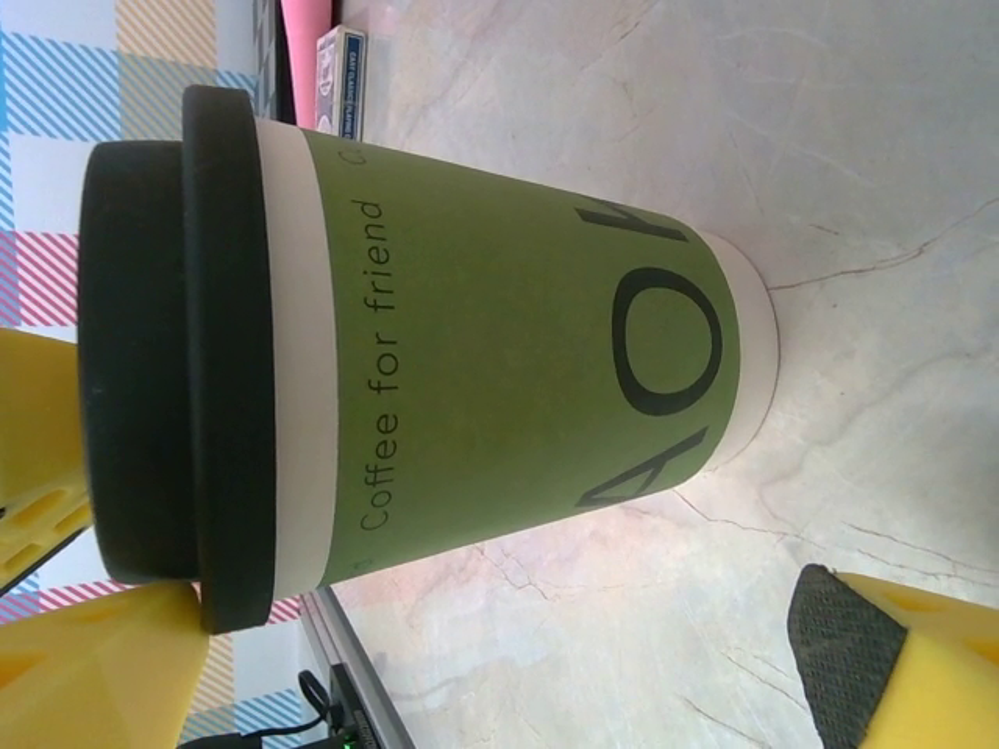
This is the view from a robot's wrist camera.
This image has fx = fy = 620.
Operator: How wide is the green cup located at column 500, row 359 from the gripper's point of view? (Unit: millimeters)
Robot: Approx. 67 millimeters.
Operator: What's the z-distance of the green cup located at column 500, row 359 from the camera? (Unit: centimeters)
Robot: Approx. 8.7 centimeters.
